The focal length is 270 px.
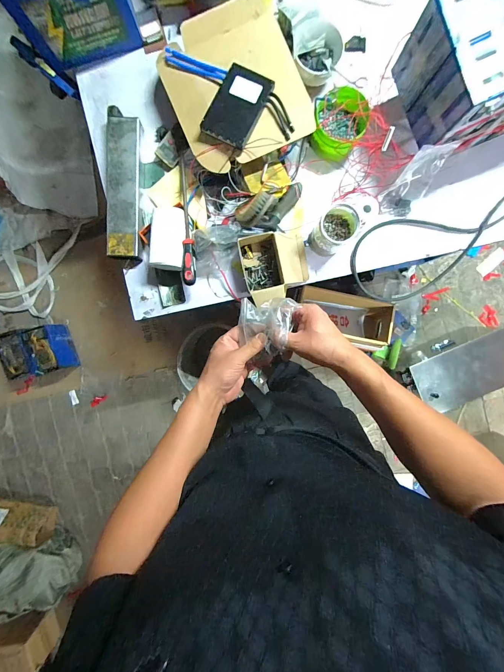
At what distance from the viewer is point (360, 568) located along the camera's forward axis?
202mm

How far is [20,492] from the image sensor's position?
1.453 m

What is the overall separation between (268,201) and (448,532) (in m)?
0.587

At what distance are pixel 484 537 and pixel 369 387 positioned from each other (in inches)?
7.07

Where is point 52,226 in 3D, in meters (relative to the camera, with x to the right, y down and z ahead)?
(-1.024, -0.560, 1.403)

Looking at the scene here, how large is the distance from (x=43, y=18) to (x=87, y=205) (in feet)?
3.111

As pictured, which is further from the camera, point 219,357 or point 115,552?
point 219,357

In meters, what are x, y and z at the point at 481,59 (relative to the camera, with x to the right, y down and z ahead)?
(0.382, -0.461, 0.469)

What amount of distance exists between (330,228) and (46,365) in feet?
4.651

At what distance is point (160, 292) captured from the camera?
701 millimetres

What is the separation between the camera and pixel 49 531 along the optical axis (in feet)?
4.682

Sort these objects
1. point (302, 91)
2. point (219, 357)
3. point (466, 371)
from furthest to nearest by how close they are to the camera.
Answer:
point (466, 371)
point (302, 91)
point (219, 357)

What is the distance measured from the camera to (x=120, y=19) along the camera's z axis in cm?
61.3

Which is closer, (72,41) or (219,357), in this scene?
(219,357)

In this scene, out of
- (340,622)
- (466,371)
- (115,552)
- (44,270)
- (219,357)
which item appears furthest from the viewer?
(44,270)

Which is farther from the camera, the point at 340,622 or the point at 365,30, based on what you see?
the point at 365,30

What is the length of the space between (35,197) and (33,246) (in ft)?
0.755

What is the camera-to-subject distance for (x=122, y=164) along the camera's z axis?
0.645m

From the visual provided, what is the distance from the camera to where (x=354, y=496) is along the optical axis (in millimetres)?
261

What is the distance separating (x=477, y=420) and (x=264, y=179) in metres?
1.647

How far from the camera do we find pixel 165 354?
145.9 centimetres

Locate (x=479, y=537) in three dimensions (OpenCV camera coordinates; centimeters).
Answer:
(19.5, 17.3, 22.9)

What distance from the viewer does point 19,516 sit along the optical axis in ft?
4.594
